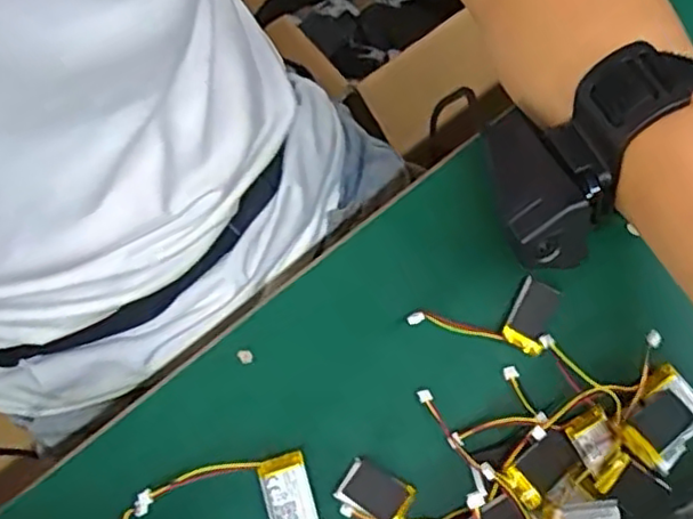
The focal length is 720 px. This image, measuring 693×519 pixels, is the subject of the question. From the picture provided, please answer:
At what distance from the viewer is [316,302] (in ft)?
1.150

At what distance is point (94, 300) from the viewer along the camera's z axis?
40.8 cm

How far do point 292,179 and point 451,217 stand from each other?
0.484 feet

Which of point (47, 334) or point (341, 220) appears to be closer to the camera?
point (47, 334)

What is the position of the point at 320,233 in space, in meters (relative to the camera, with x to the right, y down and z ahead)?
(-0.015, -0.016, 0.490)

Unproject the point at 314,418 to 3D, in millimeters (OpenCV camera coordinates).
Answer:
(-13, 73, 331)

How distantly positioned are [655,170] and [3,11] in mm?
220

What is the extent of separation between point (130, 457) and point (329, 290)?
115mm

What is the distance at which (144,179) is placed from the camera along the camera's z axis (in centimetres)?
38.1

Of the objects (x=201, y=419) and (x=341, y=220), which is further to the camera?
(x=341, y=220)

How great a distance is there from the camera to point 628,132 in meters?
0.255

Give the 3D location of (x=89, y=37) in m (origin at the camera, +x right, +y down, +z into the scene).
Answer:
(-0.090, -0.080, 0.288)

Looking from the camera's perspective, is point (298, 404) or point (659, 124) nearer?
point (659, 124)

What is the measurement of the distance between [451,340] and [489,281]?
33 millimetres

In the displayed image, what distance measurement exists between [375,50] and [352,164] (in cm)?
76.0

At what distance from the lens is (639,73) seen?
0.258 meters

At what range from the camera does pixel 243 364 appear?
1.128ft

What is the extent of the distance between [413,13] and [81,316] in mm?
941

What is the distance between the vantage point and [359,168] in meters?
0.518

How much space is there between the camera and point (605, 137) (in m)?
0.266

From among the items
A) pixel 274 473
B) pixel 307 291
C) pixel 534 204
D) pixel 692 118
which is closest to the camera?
pixel 692 118

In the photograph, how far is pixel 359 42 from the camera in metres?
1.233

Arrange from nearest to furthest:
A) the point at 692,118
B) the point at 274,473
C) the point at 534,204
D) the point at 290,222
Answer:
the point at 692,118 → the point at 534,204 → the point at 274,473 → the point at 290,222
